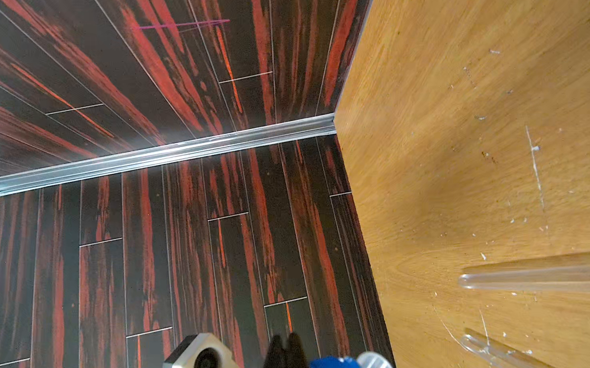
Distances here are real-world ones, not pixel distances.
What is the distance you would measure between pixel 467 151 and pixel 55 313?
91.2cm

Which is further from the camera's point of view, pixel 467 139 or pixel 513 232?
pixel 467 139

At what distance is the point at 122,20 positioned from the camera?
1.208 feet

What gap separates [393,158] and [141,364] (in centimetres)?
70.5

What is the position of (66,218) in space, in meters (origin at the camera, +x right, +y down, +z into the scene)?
(-0.628, 0.088, 0.691)

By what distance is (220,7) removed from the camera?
39.2 centimetres

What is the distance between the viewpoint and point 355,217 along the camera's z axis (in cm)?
72.7

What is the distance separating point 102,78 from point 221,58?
20.8 centimetres

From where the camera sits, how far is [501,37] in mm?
221

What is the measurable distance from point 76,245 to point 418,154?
2.720 feet

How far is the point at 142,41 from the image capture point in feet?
1.336

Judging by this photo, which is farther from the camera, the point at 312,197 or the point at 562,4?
the point at 312,197

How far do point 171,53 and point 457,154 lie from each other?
1.441 feet

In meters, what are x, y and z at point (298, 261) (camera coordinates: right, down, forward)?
(0.008, 0.190, 0.688)

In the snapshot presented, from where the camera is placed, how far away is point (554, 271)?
8.13 inches

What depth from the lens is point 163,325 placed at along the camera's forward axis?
62.7 cm

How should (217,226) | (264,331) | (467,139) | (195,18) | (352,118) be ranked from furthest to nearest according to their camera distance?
(217,226) > (264,331) > (352,118) > (195,18) > (467,139)

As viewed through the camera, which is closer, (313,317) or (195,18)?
(195,18)

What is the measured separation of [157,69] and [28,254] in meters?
0.624

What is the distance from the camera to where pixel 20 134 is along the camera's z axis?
53.5 centimetres

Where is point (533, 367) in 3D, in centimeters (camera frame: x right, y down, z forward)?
(20.6, 15.0, 23.8)

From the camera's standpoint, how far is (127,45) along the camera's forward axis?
40.8 centimetres

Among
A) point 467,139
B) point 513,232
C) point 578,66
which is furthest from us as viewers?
point 467,139
